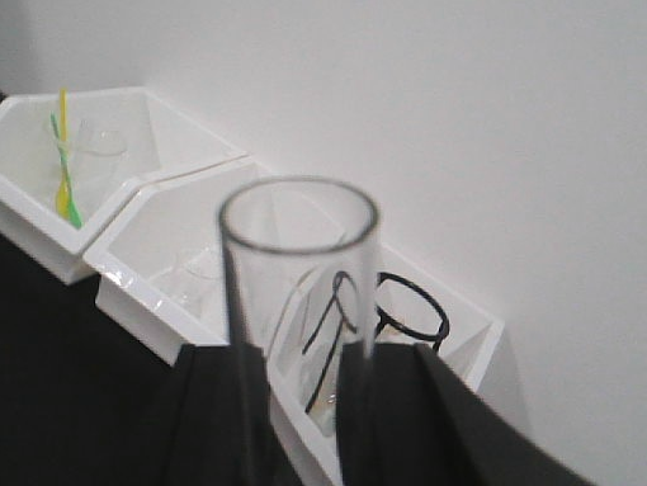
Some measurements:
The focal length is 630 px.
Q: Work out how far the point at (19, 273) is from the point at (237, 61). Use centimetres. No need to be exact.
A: Around 31 cm.
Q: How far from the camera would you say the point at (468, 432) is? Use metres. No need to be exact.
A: Close to 0.08 m.
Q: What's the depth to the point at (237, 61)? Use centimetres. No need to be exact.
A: Roughly 66 cm.
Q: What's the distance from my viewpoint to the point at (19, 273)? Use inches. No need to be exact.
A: 21 in or so.
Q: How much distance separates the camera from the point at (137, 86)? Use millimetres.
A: 725 mm, roughly.
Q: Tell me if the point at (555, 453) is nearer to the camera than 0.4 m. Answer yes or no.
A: no
